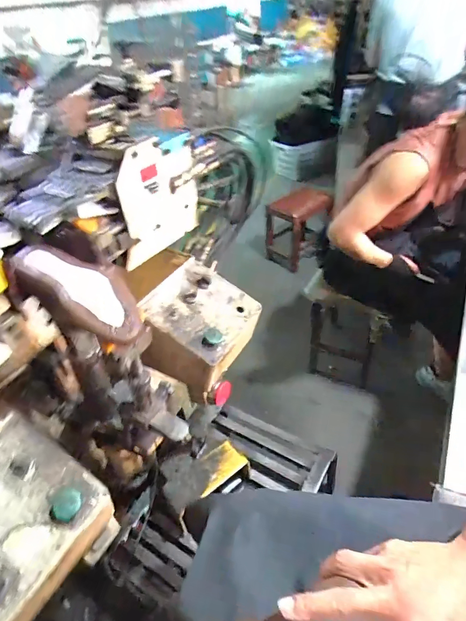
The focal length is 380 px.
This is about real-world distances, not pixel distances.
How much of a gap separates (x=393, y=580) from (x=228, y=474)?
73.8 cm

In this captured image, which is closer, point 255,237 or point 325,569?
point 325,569

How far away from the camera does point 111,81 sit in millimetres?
705

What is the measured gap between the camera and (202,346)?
2.744 feet

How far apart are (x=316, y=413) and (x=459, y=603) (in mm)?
1276

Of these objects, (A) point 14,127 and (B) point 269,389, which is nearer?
(A) point 14,127

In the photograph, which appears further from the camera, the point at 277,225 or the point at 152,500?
the point at 277,225

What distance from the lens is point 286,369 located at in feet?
6.59

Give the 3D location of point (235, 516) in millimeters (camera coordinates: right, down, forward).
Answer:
(4, 302, 553)

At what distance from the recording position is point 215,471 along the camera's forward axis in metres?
1.03

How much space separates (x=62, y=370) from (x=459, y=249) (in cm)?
129.2

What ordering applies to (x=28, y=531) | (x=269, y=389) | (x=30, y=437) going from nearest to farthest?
(x=28, y=531) → (x=30, y=437) → (x=269, y=389)

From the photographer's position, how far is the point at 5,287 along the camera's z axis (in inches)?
20.67

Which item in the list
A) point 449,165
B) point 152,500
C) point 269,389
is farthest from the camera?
point 269,389

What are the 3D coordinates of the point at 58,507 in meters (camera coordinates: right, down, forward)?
(-0.276, 0.311, 0.596)

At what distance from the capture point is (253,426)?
1.28 metres

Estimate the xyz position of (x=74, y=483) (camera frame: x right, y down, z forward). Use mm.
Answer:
(-264, 287, 626)

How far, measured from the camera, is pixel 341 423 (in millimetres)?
1550

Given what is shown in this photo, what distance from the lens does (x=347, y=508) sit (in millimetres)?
535

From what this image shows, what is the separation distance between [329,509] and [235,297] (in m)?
0.53

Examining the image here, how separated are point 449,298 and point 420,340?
21.3cm

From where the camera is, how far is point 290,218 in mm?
2230

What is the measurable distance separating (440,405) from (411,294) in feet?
1.67
